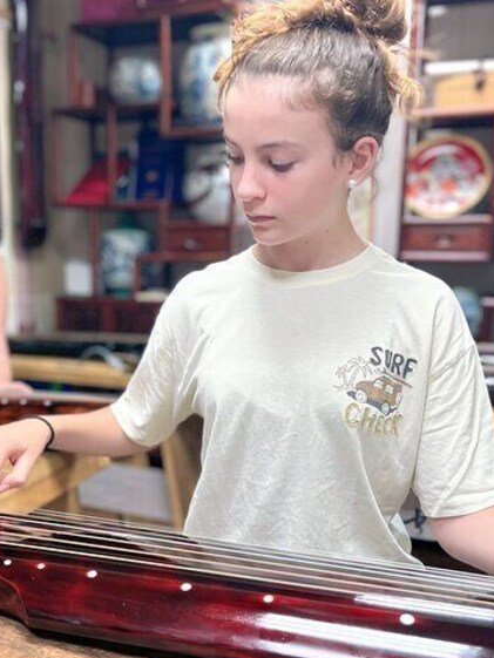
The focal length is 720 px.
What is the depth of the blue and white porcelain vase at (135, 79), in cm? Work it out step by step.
Opposite edges: (109, 79), (161, 79)
Physical size: about 21.7 cm
Size in the image = 161 - 109 = 52 px
Depth = focal length * physical size / size in the image = 720 * 21.7 / 52 = 300.5 cm
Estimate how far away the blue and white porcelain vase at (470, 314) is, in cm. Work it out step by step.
Opposite edges: (453, 286), (475, 338)
Physical size: about 20.6 cm
Size in the image = sqrt((475 - 453)^2 + (338 - 286)^2) = 56 px
Depth = focal length * physical size / size in the image = 720 * 20.6 / 56 = 264.9 cm
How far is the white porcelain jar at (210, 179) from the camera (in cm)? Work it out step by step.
Opposite edges: (204, 144), (208, 223)
Physical size: about 32.0 cm
Size in the image = sqrt((208 - 204)^2 + (223 - 144)^2) = 79 px
Depth = focal length * physical size / size in the image = 720 * 32.0 / 79 = 291.6 cm
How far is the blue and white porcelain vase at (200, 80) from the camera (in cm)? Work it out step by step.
Opposite edges: (210, 23), (194, 125)
Physical size: about 40.3 cm
Size in the image = sqrt((210 - 194)^2 + (125 - 23)^2) = 103 px
Depth = focal length * physical size / size in the image = 720 * 40.3 / 103 = 281.7 cm
